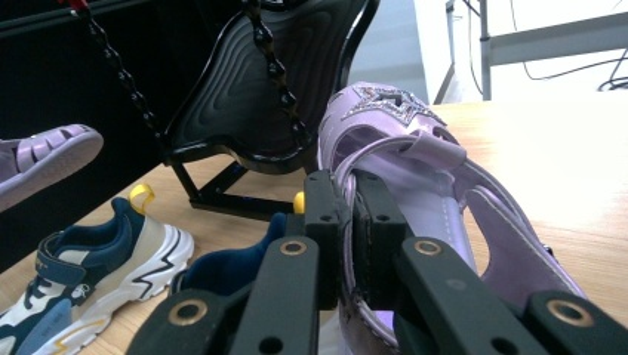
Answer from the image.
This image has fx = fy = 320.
In this image, the depth of the surface at (365, 261) is roughly 8 centimeters.
The estimated depth of the surface at (406, 201) from the camera is 12 centimeters.
Relative to the camera, the surface at (498, 283) sits at a depth of 11 centimeters.
In camera coordinates, the surface at (126, 117) has a depth of 127 centimeters.
A straight line from the surface at (365, 261) to the surface at (533, 264) would be 6 centimeters long.
The estimated depth of the surface at (569, 156) from the camera is 34 centimeters.
The straight-line distance between the surface at (569, 156) and the surface at (406, 201) is 32 centimeters.
Relative to the camera, the surface at (608, 249) sits at a depth of 24 centimeters.
